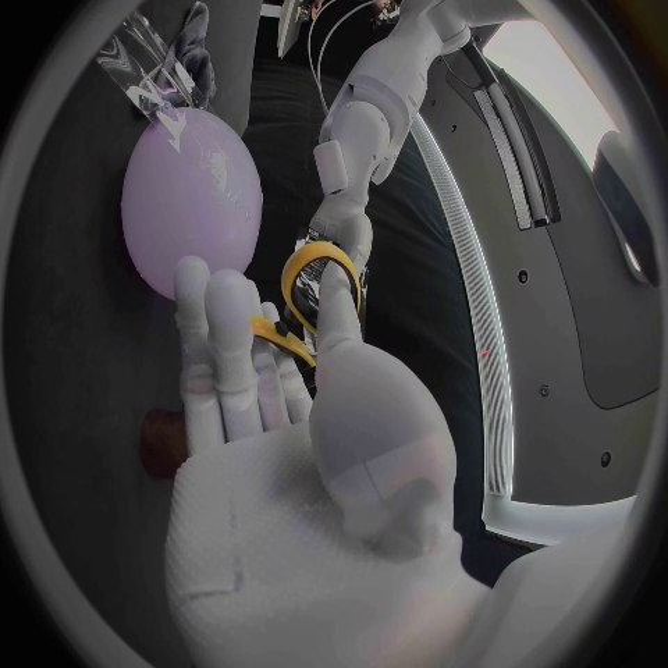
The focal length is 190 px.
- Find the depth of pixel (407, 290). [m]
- Roughly 1.026 meters from the viewpoint.
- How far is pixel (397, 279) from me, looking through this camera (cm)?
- Depth: 101.4 centimeters.
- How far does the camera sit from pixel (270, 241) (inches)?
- 30.5 inches.
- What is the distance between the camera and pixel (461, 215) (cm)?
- Looks like 126.1 centimeters.
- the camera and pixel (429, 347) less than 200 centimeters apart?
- Yes
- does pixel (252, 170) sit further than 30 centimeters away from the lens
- No
